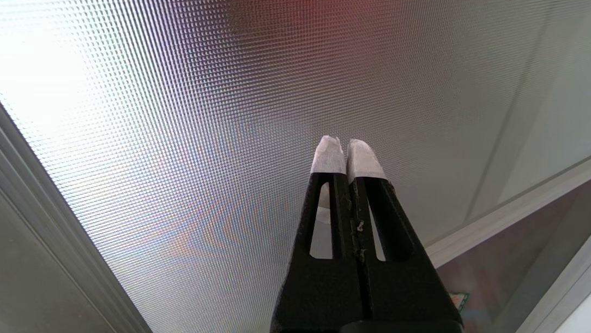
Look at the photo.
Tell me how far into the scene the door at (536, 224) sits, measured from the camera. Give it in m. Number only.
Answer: 0.467
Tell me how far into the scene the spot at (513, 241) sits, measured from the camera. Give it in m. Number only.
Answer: 0.496
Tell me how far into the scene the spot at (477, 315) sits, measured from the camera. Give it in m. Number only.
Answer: 0.648
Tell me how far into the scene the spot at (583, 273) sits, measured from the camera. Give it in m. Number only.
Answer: 0.526
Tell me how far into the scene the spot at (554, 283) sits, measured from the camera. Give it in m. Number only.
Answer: 0.553
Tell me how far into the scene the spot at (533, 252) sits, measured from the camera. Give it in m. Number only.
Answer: 0.507
